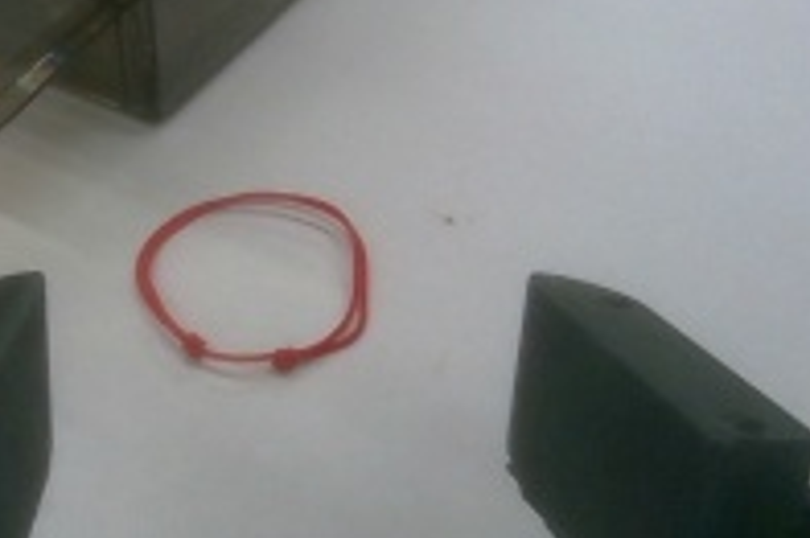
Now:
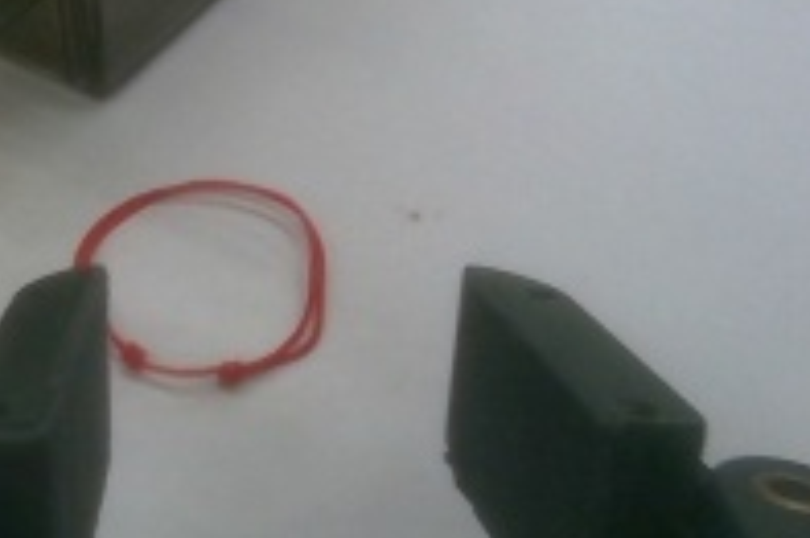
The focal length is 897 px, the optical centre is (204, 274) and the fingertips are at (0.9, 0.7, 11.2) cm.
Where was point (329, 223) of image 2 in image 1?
[370, 228]
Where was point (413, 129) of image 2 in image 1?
[445, 144]
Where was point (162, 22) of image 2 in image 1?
[208, 56]
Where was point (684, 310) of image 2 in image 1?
[709, 300]
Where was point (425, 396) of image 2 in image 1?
[467, 379]
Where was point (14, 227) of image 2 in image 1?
[78, 237]
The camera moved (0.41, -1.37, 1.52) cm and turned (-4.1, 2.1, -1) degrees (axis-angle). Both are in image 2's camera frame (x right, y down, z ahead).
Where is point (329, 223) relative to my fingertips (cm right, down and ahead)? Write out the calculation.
Match in image 1: (370, 228)
Lens distortion: small
Without the rotation = (370, 228) rotated by (4.1, -2.1, 1) degrees = (338, 166)
Disparity in y = 166 - 223 = -57 px
Pixels from centre = 166 - 274 = -108 px
Depth = (focal length · move down - pixels from centre · move ahead) / disparity = (897 · (-1.37) - (-108) · 1.52) / (-57) = (-1228.89 - (-164.16)) / (-57) = -1064.73 / (-57) = 18.7 cm
Right of the camera = (x - centre x) · depth / focal length = (329 - 204) · 18.7 / 897 = 2.6 cm
Down from the camera = (y - centre y) · depth / focal length = (223 - 274) · 18.7 / 897 = -1.1 cm
From the fingertips = (right, down, depth) - fingertips = (2.6, -1.1, 18.7) - (0.9, 0.7, 11.2) = (1.7, -1.8, 7.5) cm
Between the fingers? no
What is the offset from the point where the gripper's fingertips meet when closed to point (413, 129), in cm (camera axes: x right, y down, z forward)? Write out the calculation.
Match in image 1: (445, 144)
Lens distortion: small
Without the rotation = (445, 144) rotated by (4.1, -2.1, 1) degrees = (416, 83)
Disparity in y = 83 - 129 = -46 px
Pixels from centre = 83 - 274 = -191 px
Depth = (focal length · move down - pixels from centre · move ahead) / disparity = (897 · (-1.37) - (-191) · 1.52) / (-46) = (-1228.89 - (-290.32)) / (-46) = -938.57 / (-46) = 20.4 cm
Right of the camera = (x - centre x) · depth / focal length = (413 - 204) · 20.4 / 897 = 4.8 cm
Down from the camera = (y - centre y) · depth / focal length = (129 - 274) · 20.4 / 897 = -3.3 cm
From the fingertips = (right, down, depth) - fingertips = (4.8, -3.3, 20.4) - (0.9, 0.7, 11.2) = (3.9, -4.0, 9.2) cm
Between the fingers? no
